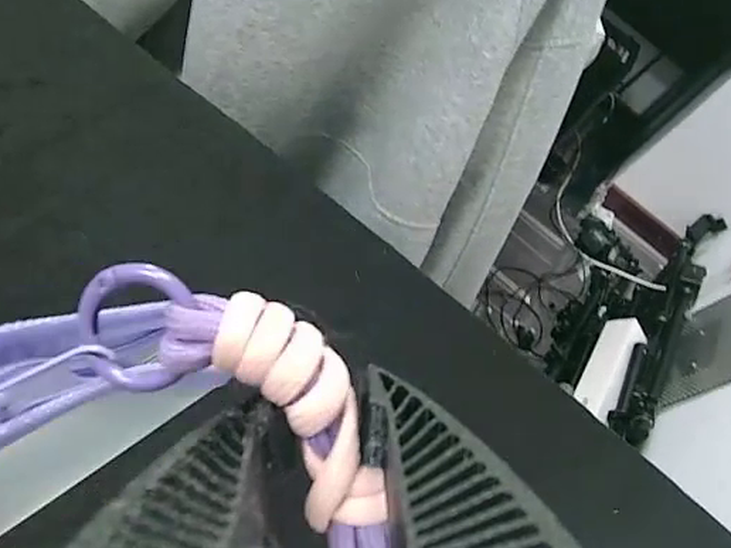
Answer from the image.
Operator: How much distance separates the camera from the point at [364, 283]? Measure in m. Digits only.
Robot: 0.436
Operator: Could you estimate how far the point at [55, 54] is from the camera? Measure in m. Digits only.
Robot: 0.445
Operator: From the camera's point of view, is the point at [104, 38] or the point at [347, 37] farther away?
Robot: point at [347, 37]
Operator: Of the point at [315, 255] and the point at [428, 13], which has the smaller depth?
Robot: point at [315, 255]
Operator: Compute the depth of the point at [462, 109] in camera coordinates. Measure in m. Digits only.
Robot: 0.541
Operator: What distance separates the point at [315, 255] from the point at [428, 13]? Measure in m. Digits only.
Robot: 0.232
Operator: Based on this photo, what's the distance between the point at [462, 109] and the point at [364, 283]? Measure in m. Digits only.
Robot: 0.197
